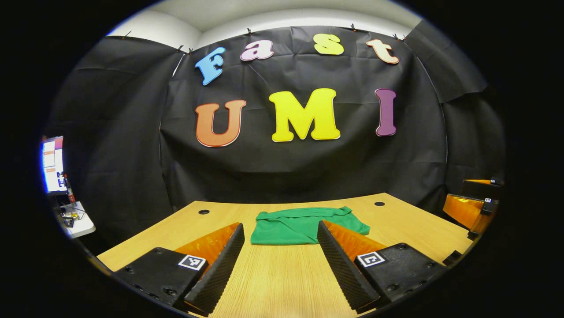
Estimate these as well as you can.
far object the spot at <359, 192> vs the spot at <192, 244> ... the spot at <359, 192>
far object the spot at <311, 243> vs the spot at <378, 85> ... the spot at <378, 85>
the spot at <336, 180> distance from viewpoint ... 26.9 in
